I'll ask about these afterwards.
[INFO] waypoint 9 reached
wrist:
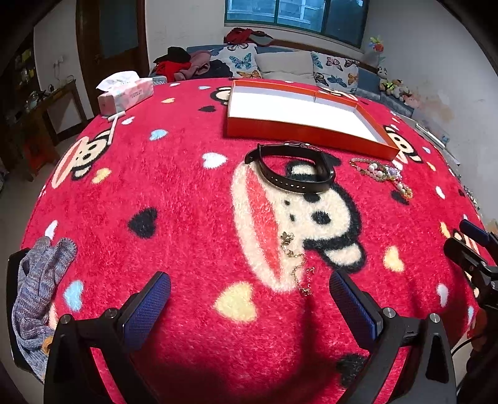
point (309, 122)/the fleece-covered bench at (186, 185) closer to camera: fleece-covered bench at (186, 185)
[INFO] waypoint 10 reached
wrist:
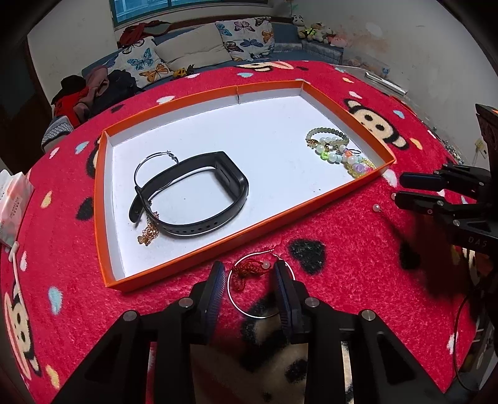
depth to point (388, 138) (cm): 23
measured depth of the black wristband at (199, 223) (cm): 13
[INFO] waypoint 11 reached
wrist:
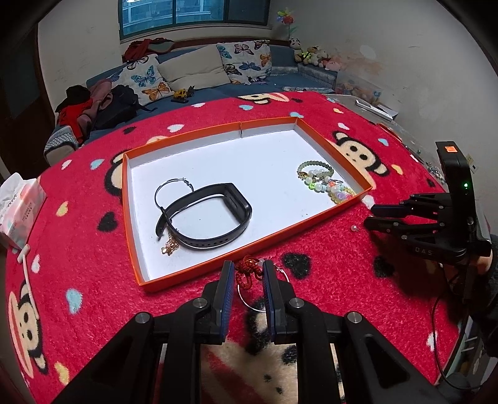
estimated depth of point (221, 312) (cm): 7
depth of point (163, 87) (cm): 117
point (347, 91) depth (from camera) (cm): 139
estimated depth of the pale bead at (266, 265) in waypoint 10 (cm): 13
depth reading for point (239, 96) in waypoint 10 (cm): 23
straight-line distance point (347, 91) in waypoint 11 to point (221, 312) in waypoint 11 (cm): 207
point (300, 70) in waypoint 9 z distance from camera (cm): 141
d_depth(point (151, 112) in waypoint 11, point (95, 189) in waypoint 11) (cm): 81
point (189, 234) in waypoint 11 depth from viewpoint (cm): 19
